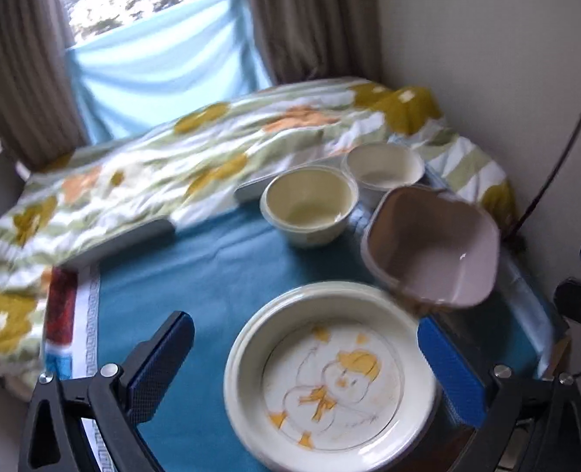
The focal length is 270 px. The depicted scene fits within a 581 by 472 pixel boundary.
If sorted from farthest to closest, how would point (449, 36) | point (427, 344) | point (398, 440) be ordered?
1. point (449, 36)
2. point (398, 440)
3. point (427, 344)

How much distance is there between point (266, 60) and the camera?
1.22 m

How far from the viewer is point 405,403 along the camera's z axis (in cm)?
19.5

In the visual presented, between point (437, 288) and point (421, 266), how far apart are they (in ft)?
0.12

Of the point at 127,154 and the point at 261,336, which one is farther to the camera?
the point at 127,154

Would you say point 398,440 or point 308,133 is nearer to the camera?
point 398,440

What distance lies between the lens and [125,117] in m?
1.15

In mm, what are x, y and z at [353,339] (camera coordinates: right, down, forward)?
(63, 105, 252)

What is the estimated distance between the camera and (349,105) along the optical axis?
3.331 ft

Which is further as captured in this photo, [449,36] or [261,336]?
[449,36]

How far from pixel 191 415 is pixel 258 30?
1.52m

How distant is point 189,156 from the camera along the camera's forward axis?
919 millimetres

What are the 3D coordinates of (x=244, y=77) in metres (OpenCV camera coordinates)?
(-0.275, -0.898, 1.315)

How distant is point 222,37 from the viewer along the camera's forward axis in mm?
1102

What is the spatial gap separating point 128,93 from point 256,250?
132.6cm

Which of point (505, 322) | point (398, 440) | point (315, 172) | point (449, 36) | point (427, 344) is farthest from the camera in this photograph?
point (449, 36)

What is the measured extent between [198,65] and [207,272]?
4.260 feet

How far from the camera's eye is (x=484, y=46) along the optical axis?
59.3cm

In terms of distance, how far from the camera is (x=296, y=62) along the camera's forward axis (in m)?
1.23

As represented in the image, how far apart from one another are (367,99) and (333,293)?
1.02 metres

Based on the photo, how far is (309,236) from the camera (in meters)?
0.32

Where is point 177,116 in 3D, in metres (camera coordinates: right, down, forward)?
(-0.628, -0.649, 1.271)

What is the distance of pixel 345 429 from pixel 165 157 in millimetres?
1025
